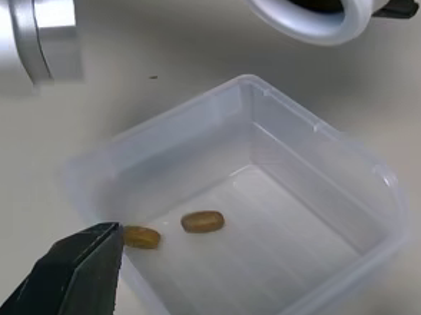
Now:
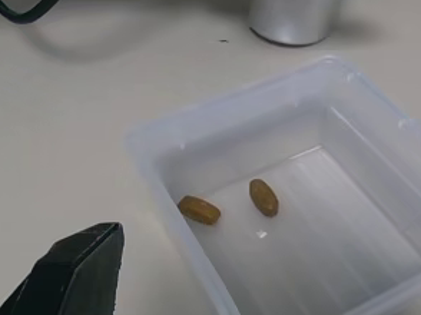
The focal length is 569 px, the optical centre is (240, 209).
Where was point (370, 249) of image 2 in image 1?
[304, 250]
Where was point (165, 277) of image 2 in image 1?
hidden
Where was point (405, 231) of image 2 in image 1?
[336, 229]
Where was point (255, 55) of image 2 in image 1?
[184, 88]
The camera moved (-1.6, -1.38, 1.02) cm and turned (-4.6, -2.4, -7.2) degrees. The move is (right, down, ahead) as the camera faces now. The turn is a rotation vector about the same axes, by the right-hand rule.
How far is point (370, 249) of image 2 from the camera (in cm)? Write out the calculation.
In image 1: (304, 250)
Lens distortion: small
With the camera's turn undone = (304, 250) rotated by (4.6, 2.4, 7.2) degrees = (325, 214)
Disparity in x = 325 - 370 = -45 px
Pixels from centre = 325 - 240 = 85 px
Depth = (focal length · move right - pixels from centre · move ahead) / disparity = (569 · (-1.6) - 85 · 1.02) / (-45) = (-910.4 - 86.7) / (-45) = -997.1 / (-45) = 22.2 cm
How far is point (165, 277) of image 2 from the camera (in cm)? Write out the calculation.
In image 1: hidden, so can't triangulate
Depth ≈ 22.1 cm
